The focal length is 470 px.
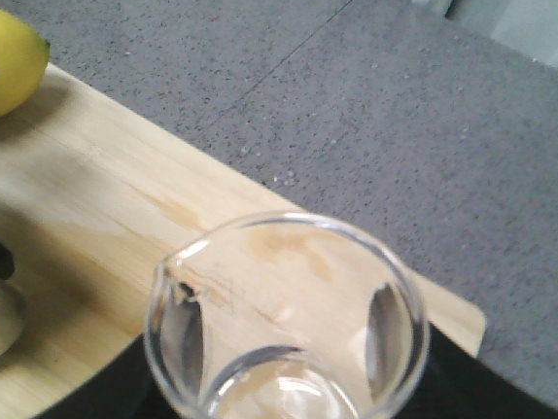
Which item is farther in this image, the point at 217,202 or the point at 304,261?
the point at 217,202

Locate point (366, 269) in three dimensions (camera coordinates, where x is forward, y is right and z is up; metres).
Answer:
(0.104, 0.019, -0.013)

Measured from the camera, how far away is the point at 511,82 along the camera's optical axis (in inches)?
17.08

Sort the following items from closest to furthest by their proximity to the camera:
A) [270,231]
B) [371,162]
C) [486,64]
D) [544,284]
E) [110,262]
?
[270,231] → [110,262] → [544,284] → [371,162] → [486,64]

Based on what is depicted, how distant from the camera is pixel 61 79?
0.316 metres

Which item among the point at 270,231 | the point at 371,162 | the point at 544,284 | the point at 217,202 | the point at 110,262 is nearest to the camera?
the point at 270,231

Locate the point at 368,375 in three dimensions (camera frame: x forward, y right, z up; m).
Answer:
(0.116, 0.022, -0.040)

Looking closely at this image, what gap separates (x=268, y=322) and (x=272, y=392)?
0.023 metres

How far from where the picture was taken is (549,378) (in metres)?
0.266

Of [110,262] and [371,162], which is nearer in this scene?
[110,262]

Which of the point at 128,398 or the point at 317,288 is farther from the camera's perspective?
the point at 317,288

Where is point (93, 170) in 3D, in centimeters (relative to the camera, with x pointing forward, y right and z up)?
(27.9, -10.7, 2.3)

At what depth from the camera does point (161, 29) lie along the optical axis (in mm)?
393

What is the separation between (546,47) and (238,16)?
302 millimetres

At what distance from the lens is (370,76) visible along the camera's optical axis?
40.4 centimetres

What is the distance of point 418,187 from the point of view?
0.338m

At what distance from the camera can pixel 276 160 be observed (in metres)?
0.330

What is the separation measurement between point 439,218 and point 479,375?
260 mm

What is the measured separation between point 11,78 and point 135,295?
5.43 inches

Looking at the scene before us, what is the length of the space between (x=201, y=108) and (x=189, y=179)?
3.30 inches

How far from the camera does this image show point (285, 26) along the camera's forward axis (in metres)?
0.426

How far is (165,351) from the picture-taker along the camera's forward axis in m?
0.088

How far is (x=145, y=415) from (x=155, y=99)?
0.299 meters
